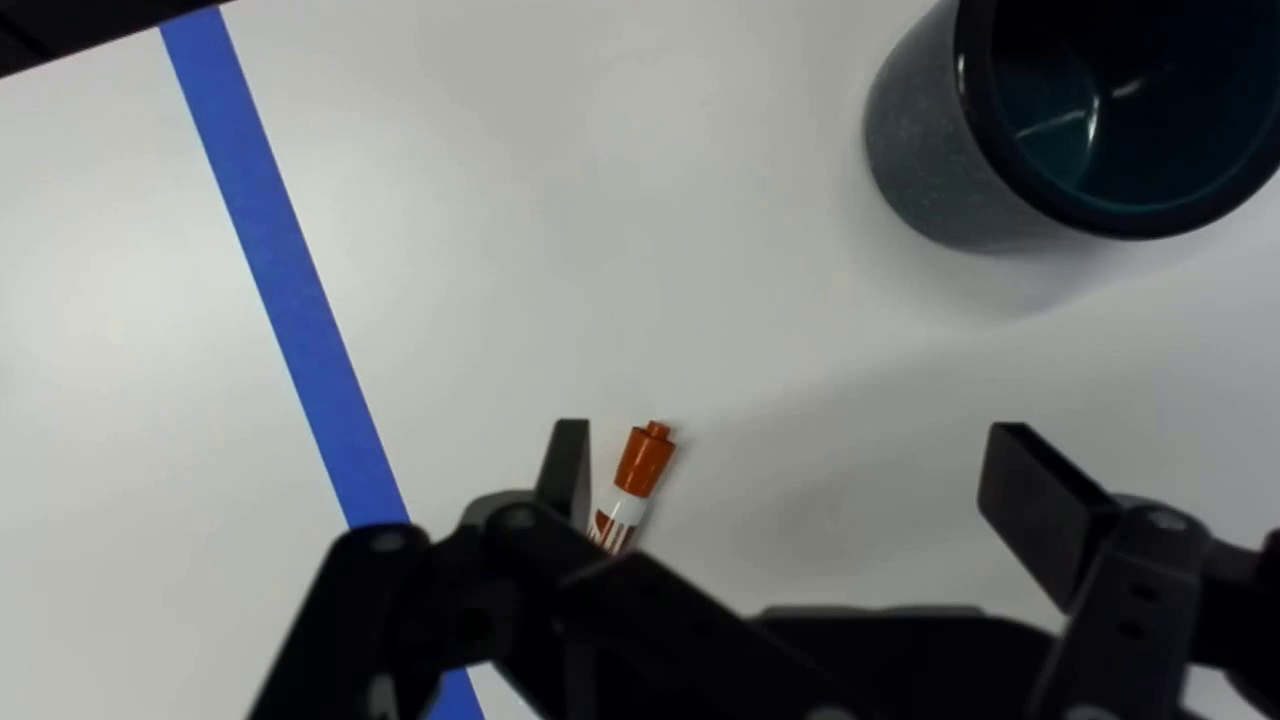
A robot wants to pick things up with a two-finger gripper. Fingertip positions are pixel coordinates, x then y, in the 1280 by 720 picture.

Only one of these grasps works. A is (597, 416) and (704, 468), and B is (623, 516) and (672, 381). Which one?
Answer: A

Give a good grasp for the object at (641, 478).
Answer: [[589, 457], [683, 494]]

